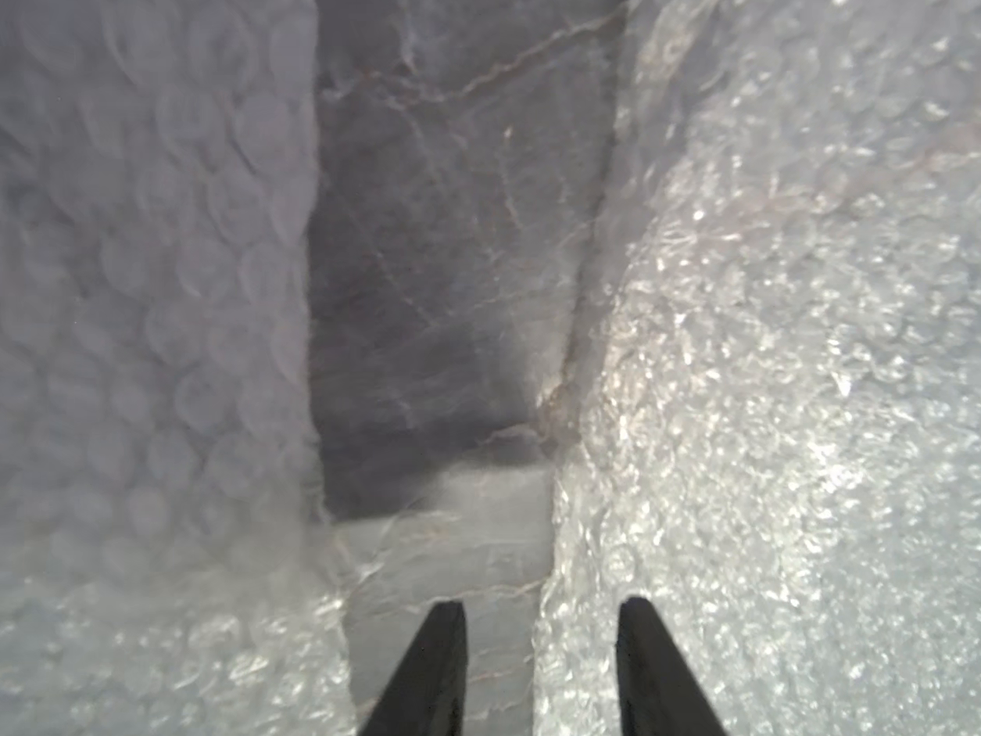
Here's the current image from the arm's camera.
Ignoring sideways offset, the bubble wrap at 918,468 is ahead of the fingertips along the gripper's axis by 0.054 m.
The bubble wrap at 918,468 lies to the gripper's right.
